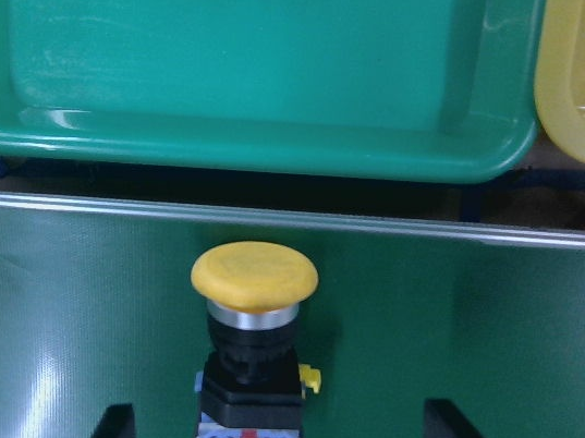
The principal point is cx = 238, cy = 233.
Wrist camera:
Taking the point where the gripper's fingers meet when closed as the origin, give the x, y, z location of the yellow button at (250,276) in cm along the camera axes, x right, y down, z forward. -0.8, -4.5, -0.6
